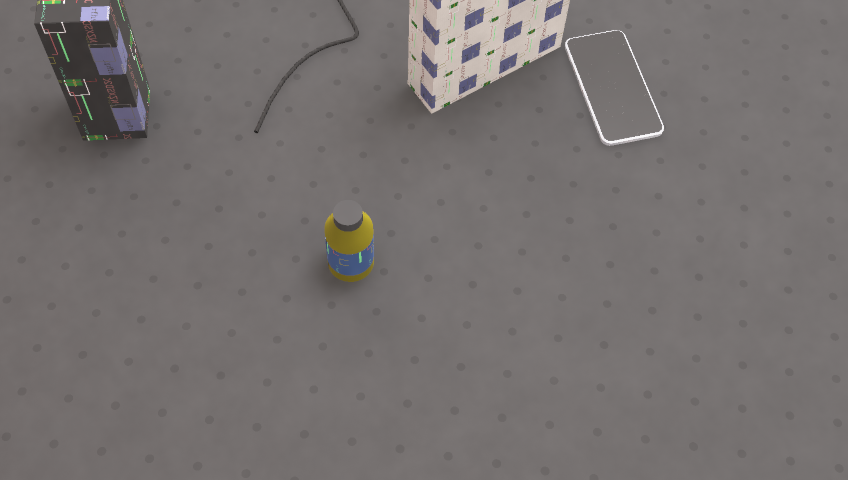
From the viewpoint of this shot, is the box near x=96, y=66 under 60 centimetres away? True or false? False.
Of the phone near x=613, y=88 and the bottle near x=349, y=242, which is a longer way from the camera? The phone.
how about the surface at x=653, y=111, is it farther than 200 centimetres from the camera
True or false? False.
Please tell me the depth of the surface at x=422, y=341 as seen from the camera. 118 centimetres.
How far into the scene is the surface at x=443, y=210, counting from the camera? 126 centimetres.
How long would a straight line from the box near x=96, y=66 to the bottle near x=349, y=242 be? 33 centimetres.
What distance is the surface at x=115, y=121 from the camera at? 127 centimetres.
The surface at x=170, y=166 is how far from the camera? 128 centimetres.
